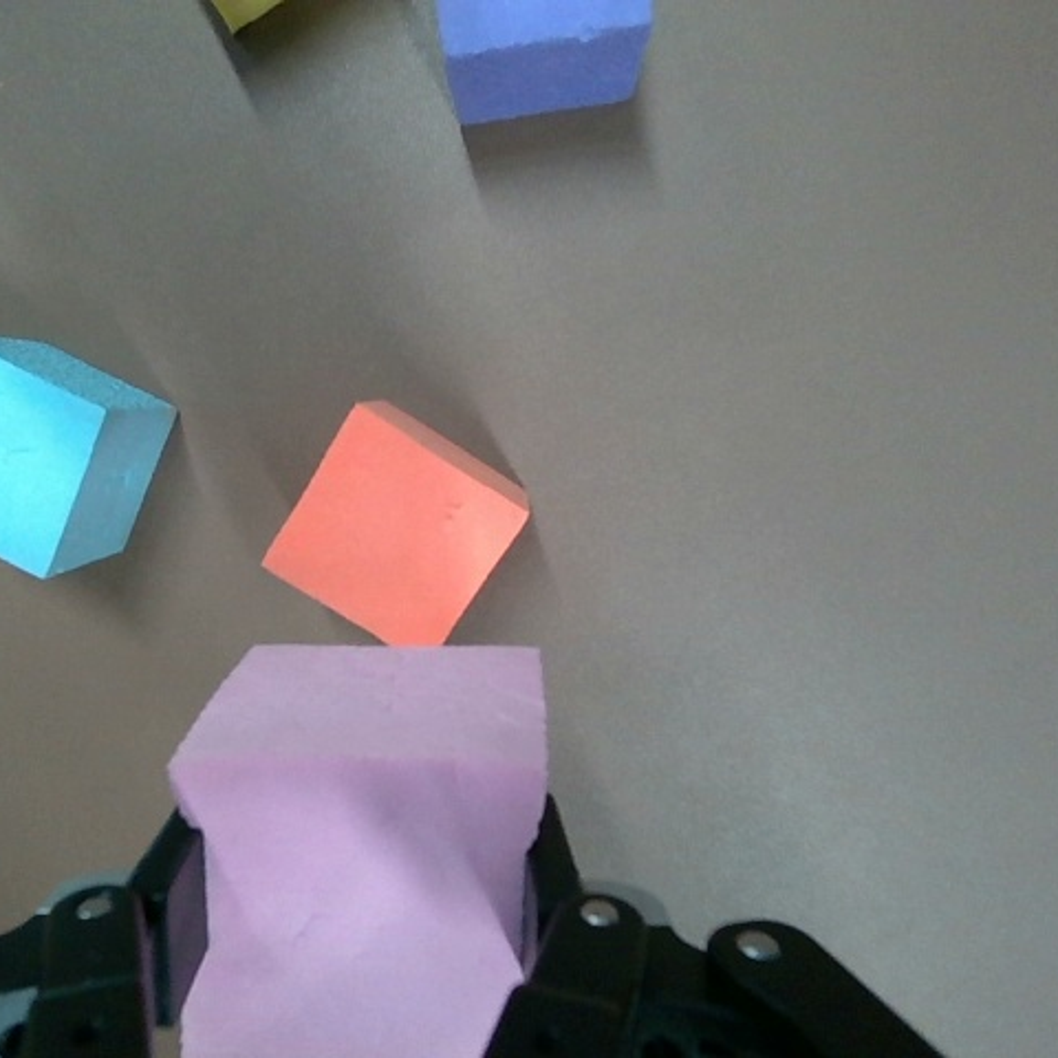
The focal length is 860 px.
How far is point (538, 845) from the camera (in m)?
0.137
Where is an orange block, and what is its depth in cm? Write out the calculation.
Position in the image: (395, 523)
Edges: (312, 477), (485, 582)
Apparent size = √((485 − 312)² + (582 − 477)²) = 202 px
Actual size ≈ 6.2 cm
Depth = focal length × actual size / apparent size = 860 × 6.2 / 202 = 26.4 cm
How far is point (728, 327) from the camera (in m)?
0.296
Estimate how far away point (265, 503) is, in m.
0.326
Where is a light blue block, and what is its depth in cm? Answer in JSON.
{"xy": [31, 450], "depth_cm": 27.3}
